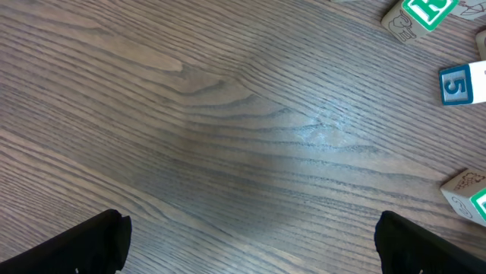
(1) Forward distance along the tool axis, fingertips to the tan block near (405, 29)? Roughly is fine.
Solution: Approximately 5 inches
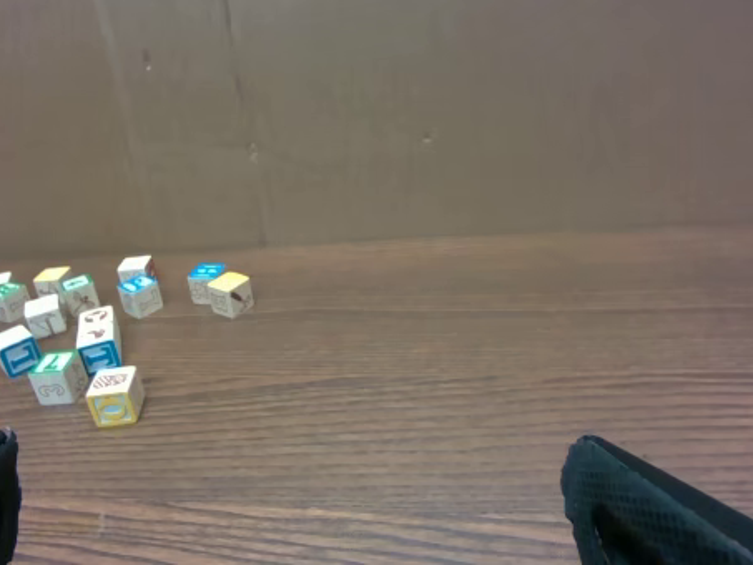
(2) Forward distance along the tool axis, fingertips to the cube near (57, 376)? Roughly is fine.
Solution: Approximately 10 inches
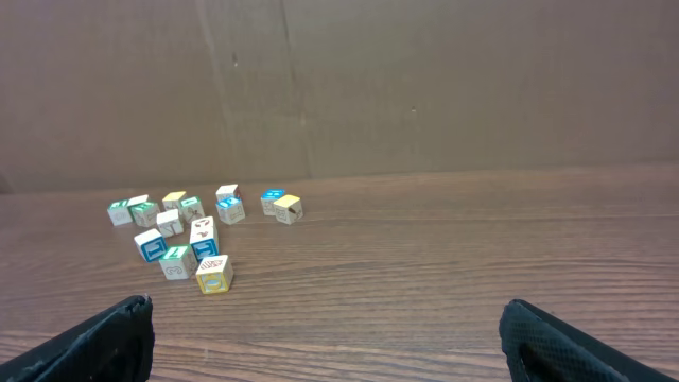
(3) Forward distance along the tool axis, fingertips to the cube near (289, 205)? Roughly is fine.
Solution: Approximately 15 inches
